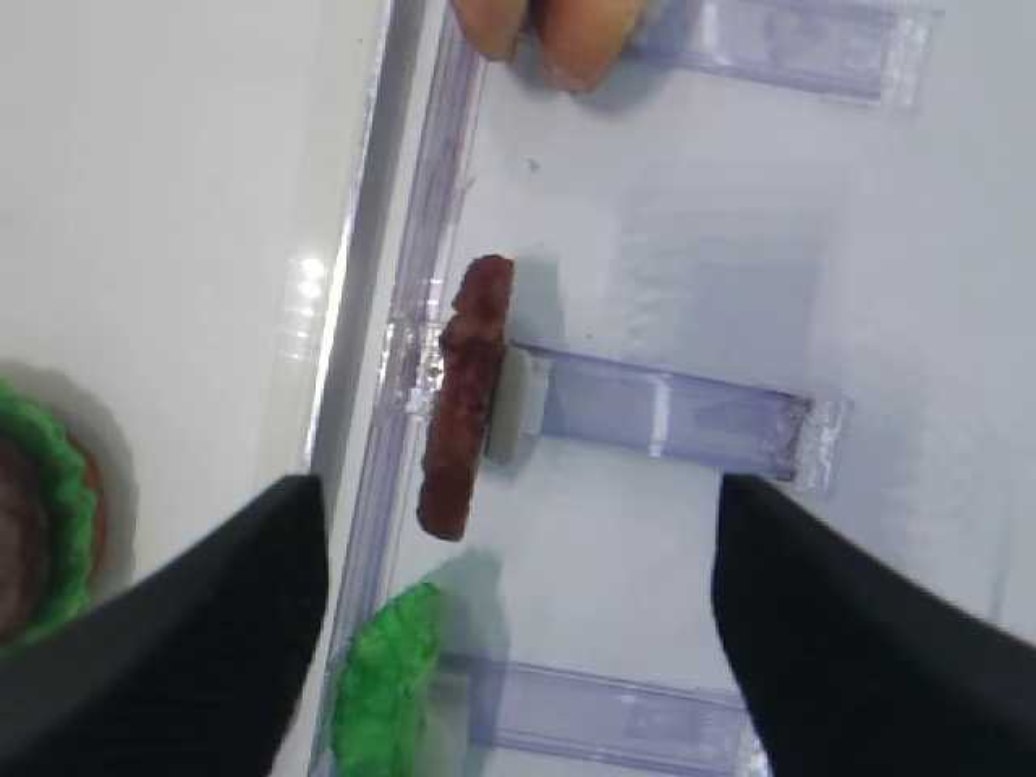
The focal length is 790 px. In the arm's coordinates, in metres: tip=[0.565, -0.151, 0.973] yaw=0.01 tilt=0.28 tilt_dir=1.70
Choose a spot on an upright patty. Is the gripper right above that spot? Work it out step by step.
Upright patty: pixel (462, 421)
Going straight down, the gripper lands at: (531, 396)
Gap right in the picture ≈ -0.018 m
Gap up in the picture ≈ 0.000 m
Picture right, in the arm's axes = (cos(yaw), sin(yaw)) = (cos(0.01), sin(0.01)) = (1.000, 0.010)
Picture up, in the arm's axes = (-sin(yaw), cos(yaw)) = (-0.010, 1.000)
Move = gap right × picture right + gap up × picture up = -0.018 × (1.000, 0.010) + 0.000 × (-0.010, 1.000) = (-0.018, 0.000) m
Target = tip + move = (0.565, -0.151) + (-0.018, 0.000) = (0.547, -0.151) m
Distance to move = √((-0.018)² + 0.000²) = 0.018 m
Lined up (within 0.02 m)? 0.018 < 0.02, so yes
